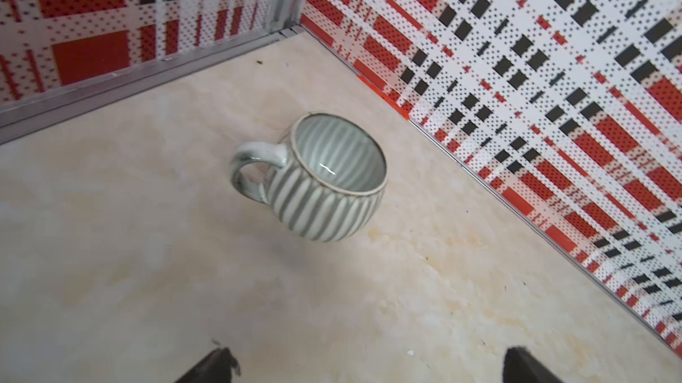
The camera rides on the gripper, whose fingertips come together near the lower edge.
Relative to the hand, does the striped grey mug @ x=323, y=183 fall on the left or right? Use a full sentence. The side of the gripper that the striped grey mug @ x=323, y=183 is on is the left.
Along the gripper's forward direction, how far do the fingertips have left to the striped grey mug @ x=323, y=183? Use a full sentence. The forward offset of the striped grey mug @ x=323, y=183 from the gripper's fingertips along the approach axis is 12.6 cm.
